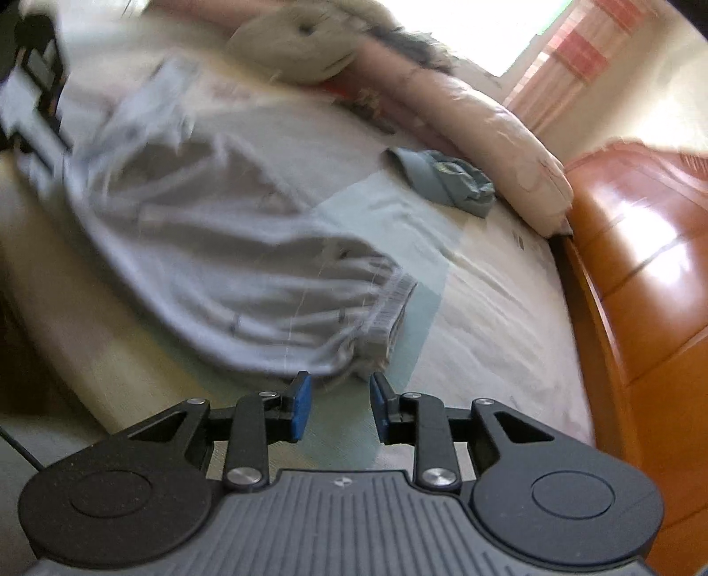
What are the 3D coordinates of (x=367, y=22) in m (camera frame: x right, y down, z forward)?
(0.066, -0.826, 0.705)

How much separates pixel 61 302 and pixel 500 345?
42.4 centimetres

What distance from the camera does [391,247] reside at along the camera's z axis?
380 mm

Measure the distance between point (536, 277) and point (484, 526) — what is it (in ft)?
2.205

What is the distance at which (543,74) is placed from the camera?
151.4 cm

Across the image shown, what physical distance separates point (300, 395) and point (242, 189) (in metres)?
0.267

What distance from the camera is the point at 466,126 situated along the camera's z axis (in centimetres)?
72.6

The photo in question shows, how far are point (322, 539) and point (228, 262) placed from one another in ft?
0.772

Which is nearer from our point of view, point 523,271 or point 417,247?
point 417,247

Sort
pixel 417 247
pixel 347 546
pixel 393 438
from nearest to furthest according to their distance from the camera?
pixel 347 546 < pixel 393 438 < pixel 417 247

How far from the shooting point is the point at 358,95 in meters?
0.682

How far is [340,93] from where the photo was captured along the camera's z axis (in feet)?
2.522

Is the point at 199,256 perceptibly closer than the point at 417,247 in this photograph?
Yes

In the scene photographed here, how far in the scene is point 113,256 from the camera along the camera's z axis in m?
0.195

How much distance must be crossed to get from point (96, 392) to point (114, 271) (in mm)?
90

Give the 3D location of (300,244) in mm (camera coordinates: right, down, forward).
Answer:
(-38, -52, 280)

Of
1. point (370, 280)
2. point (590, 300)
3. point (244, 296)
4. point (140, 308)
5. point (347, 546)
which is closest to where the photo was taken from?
point (347, 546)

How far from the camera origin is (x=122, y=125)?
28.7 centimetres

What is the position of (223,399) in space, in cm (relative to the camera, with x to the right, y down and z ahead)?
(-7.3, 5.6, 18.3)

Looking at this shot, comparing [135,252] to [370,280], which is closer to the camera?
[135,252]

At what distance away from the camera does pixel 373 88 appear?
0.751 metres

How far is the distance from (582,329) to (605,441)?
0.267m

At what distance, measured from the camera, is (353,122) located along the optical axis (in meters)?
0.636
